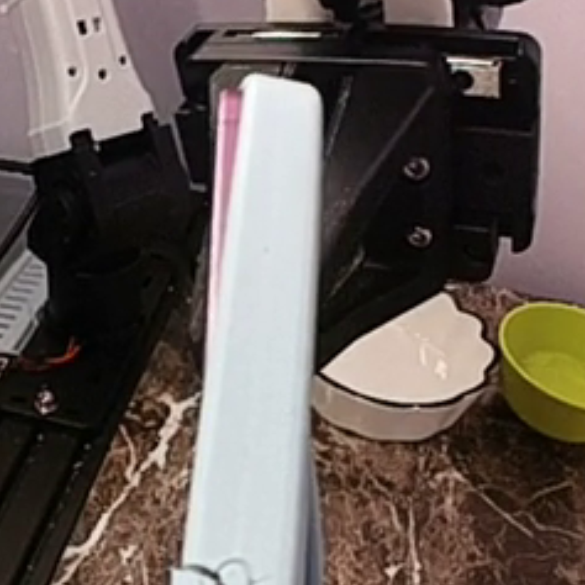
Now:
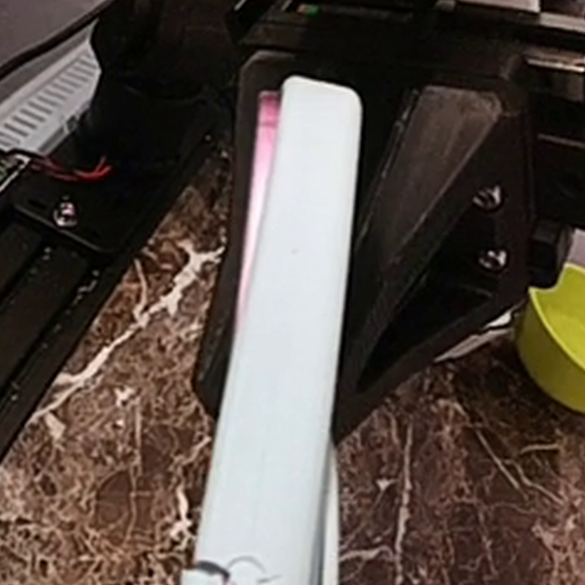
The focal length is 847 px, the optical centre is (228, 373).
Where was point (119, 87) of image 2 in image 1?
[70, 277]
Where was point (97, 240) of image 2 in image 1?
[80, 418]
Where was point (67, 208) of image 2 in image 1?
[46, 396]
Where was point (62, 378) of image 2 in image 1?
[70, 551]
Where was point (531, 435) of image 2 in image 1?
[539, 480]
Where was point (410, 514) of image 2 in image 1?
out of view
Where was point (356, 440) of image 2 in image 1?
[358, 537]
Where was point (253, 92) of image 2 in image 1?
moved
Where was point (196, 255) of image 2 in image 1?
[176, 405]
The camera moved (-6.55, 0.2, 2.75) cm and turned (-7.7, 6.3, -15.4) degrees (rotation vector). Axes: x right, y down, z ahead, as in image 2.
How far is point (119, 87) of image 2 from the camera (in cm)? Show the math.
Match in image 1: (70, 277)
Lens distortion: too large to triangulate
Estimated depth ≈ 45.8 cm
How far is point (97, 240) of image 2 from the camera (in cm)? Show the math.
Match in image 1: (80, 418)
Lens distortion: small
Without the rotation = (80, 418) rotated by (7.7, -6.3, 15.4) degrees = (-10, 250)
Shift in x = -10 - 97 = -107 px
Pixels from centre = -10 - 228 = -238 px
Depth = (focal length * move right - pixels from centre * move ahead) / shift = (847 * (-6.55) - (-238) * 2.75) / (-107) = (-5547.85 - (-654.5)) / (-107) = -4893.35 / (-107) = 45.7 cm
